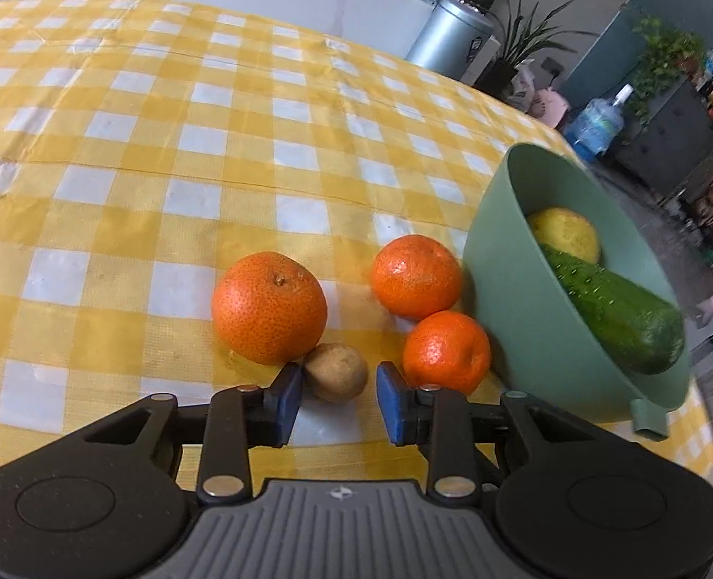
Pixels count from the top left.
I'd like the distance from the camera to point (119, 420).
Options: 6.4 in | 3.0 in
3.0 in
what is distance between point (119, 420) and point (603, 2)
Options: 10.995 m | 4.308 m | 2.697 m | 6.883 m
2.697 m
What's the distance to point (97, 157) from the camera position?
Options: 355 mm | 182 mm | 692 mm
182 mm
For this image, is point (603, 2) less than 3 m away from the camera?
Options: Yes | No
Yes
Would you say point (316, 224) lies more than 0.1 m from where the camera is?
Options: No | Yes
Yes
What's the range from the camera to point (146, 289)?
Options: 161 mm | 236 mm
161 mm
